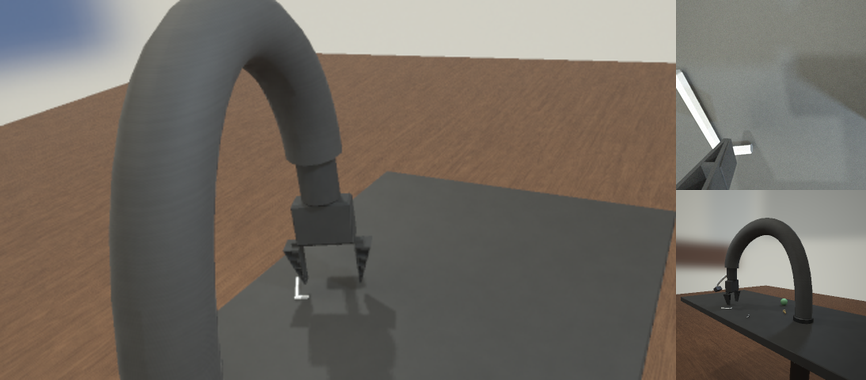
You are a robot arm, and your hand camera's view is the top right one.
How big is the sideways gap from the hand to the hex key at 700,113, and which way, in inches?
The side-to-side move that centers the gripper on the hex key at 700,113 is 2.2 in left.

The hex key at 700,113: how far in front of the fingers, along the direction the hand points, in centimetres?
Moving straight along its axis, the tool tip reaches the level of the hex key at 700,113 after 1.4 cm.

